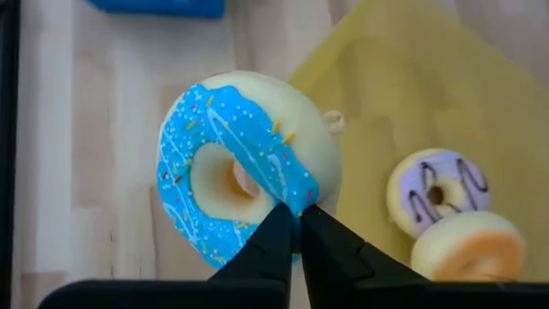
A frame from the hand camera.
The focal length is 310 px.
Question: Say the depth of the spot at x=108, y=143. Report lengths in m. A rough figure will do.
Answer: 0.29 m

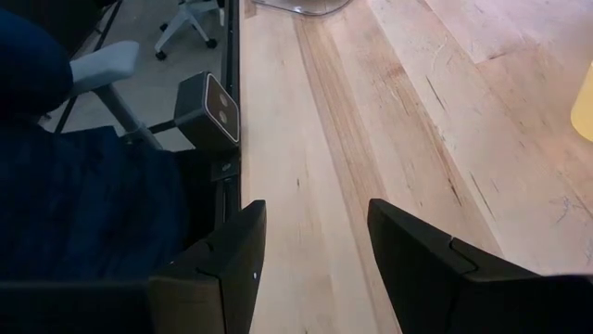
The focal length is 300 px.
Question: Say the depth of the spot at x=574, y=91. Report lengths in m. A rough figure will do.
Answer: 0.18 m

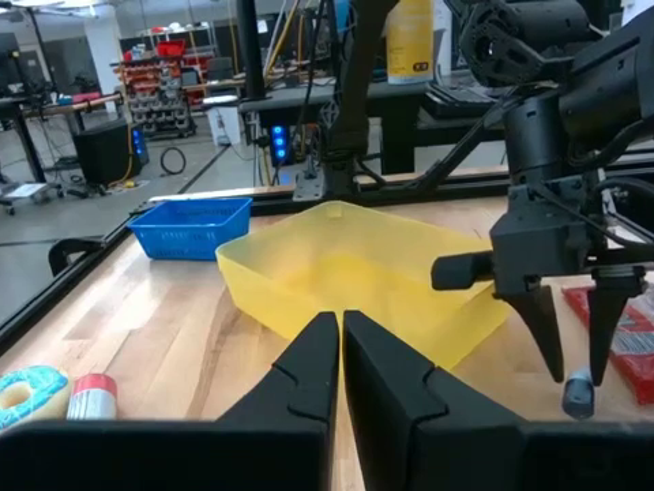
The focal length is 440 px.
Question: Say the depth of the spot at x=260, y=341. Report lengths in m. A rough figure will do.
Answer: 0.42 m

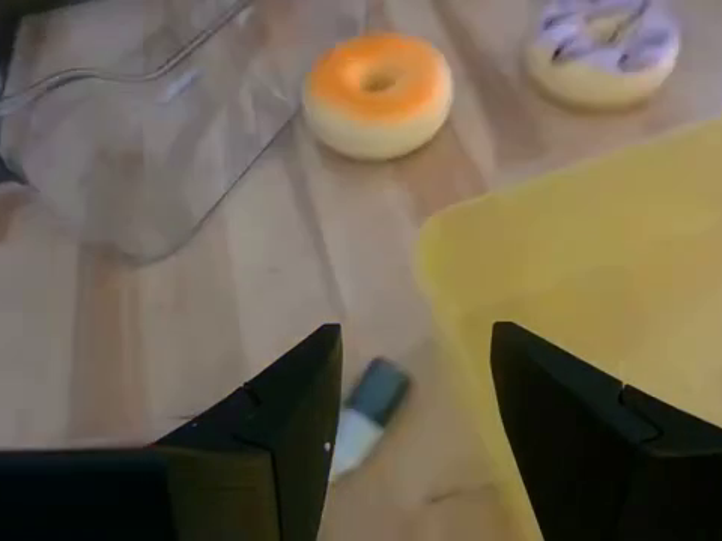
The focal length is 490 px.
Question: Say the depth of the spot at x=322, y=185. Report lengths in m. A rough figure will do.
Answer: 0.26 m

